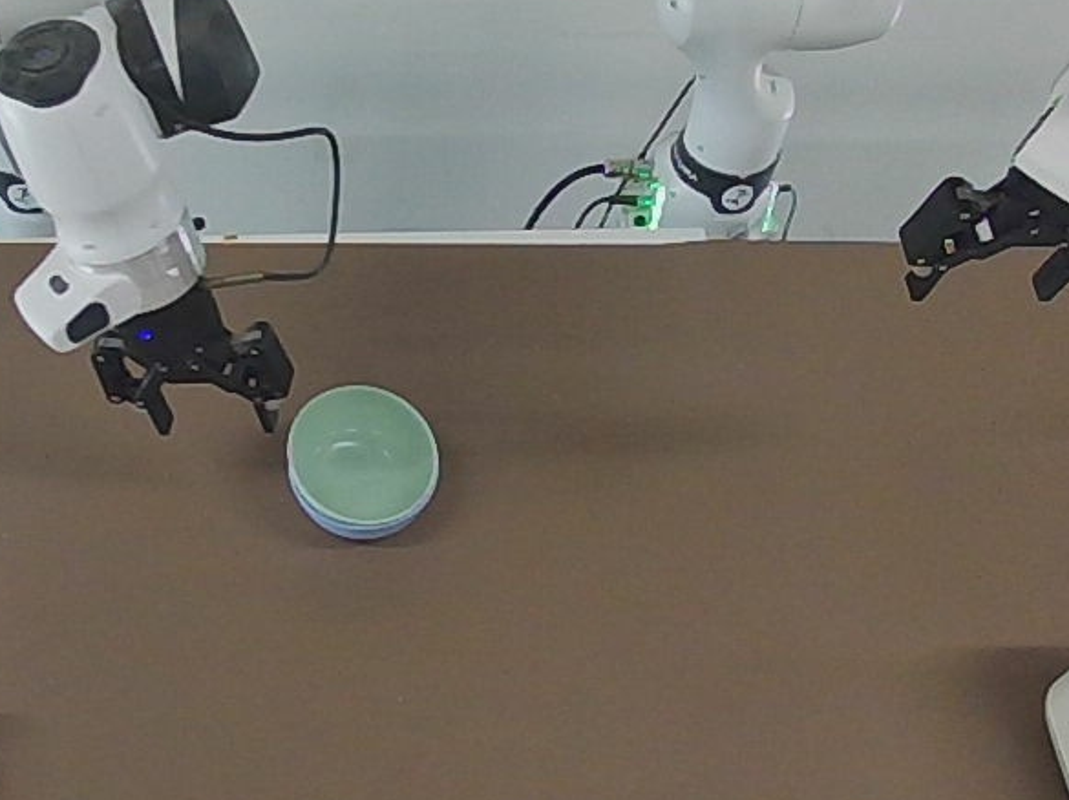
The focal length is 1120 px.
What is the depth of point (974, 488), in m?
1.072
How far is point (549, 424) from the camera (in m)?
1.107
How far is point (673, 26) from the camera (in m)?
1.144
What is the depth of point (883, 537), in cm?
103.4
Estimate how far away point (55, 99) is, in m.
0.650
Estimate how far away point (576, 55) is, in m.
1.781
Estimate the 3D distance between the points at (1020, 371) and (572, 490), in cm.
50.2
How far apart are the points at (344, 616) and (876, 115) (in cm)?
146.3
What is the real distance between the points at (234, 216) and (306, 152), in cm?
18.7
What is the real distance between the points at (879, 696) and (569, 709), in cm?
26.2
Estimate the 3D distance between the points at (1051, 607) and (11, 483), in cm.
95.2
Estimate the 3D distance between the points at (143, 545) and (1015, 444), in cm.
84.8
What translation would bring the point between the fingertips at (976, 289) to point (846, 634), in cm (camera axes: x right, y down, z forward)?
-1.2, 27.1, 18.9
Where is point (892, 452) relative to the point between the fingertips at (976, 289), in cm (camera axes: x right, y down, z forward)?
8.1, 11.2, 30.7
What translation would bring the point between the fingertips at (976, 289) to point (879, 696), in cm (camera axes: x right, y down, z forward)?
0.3, 31.8, 15.9
